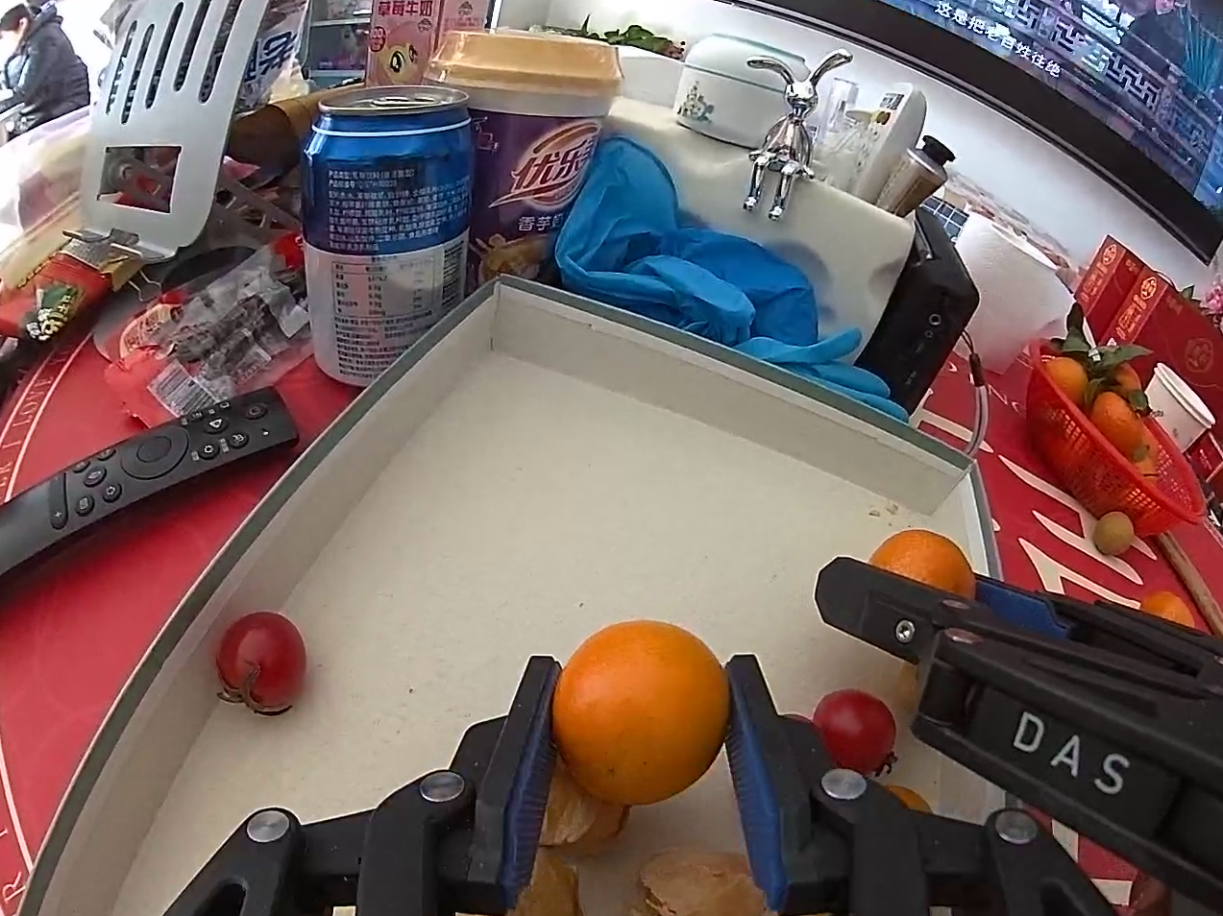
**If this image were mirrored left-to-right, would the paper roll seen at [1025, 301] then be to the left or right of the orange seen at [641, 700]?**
Left.

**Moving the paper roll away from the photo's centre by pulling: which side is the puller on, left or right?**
Right.

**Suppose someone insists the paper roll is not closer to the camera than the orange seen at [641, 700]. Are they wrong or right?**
Right.

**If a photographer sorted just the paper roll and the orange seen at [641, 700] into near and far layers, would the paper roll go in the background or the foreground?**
The background.

